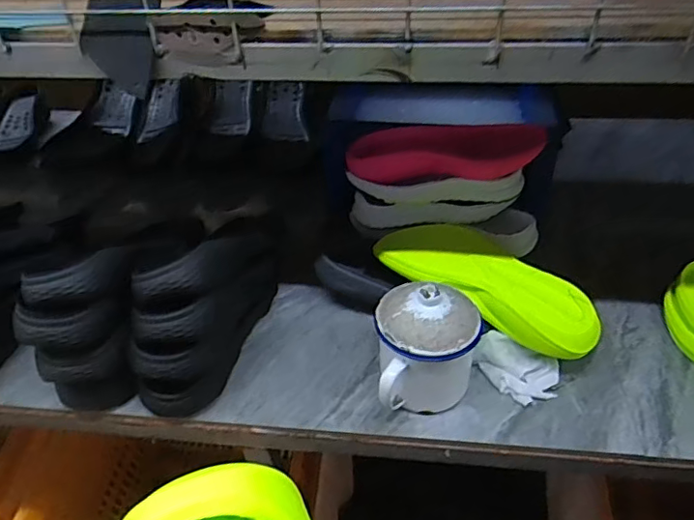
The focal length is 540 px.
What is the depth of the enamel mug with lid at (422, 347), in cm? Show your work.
Opposite edges: (428, 282), (428, 413)
Real span ≈ 13.7 cm
Span in pixels = 413 - 282 = 131 px
Depth = focal length · real span / span in pixels = 540 · 13.7 / 131 = 56.5 cm
